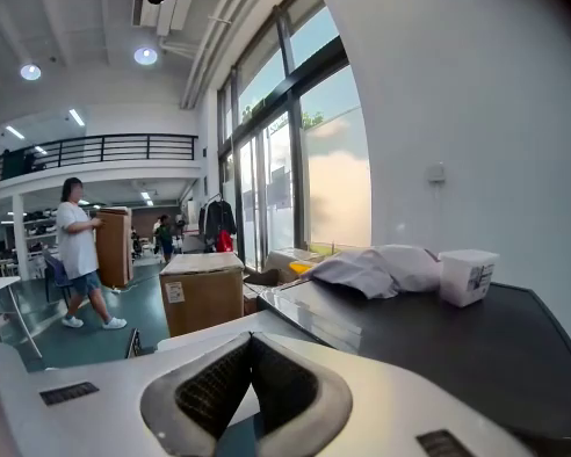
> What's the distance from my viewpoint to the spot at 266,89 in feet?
7.7 ft
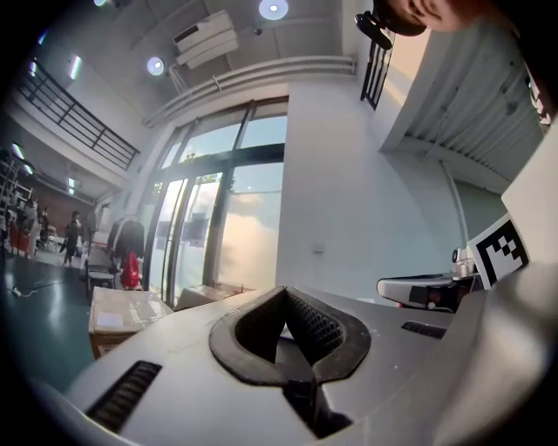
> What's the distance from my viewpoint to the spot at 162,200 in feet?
6.9 ft
